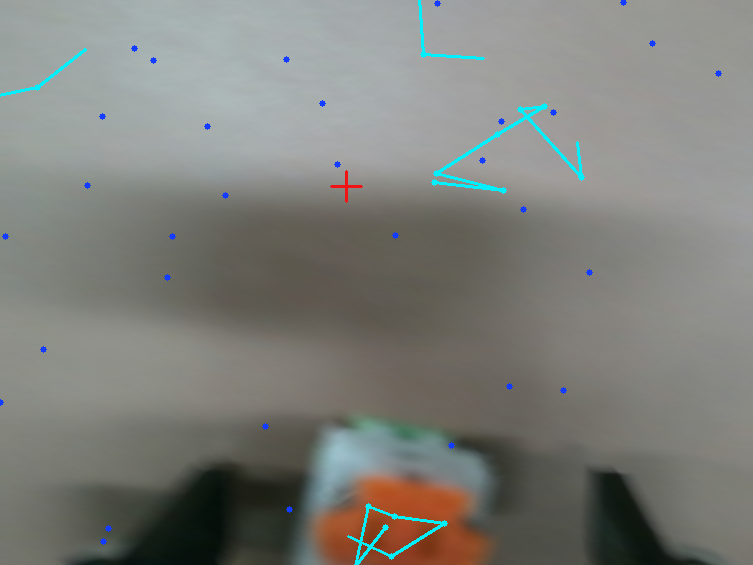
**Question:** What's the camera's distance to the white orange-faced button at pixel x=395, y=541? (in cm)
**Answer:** 13.4 cm from the camera.

